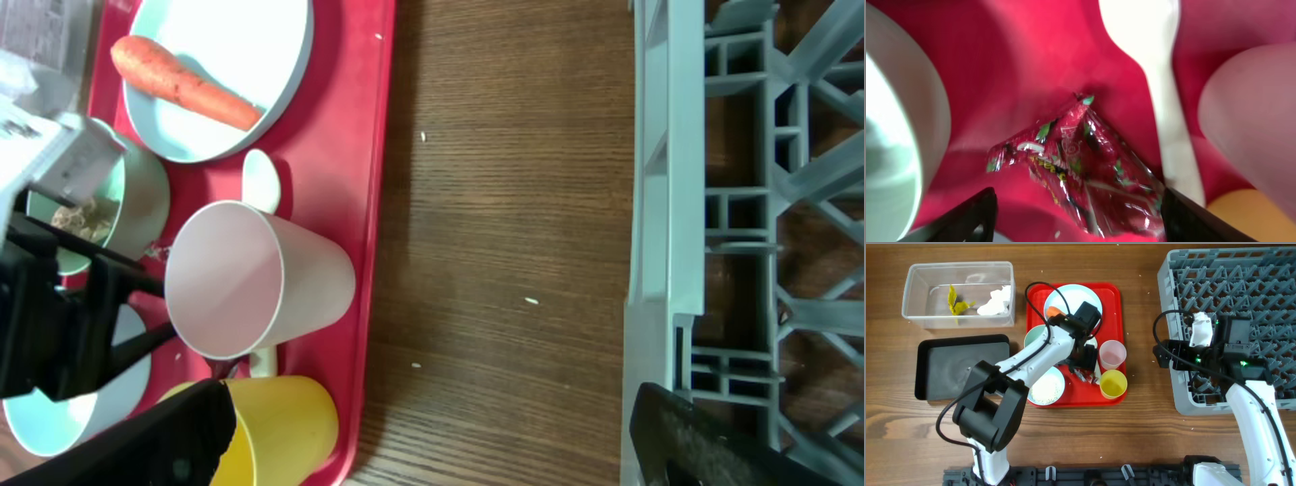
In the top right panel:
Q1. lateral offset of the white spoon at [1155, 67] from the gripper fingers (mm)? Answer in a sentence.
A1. Laterally, the white spoon at [1155, 67] lies away from the gripper tips by 37 mm to the right.

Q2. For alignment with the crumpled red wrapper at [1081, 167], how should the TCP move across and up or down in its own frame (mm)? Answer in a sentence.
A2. Relative to where the gripper currently aims, the crumpled red wrapper at [1081, 167] lies 1 mm to the right and 3 mm up.

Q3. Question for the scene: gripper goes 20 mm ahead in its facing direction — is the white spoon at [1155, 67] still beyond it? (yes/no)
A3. Yes

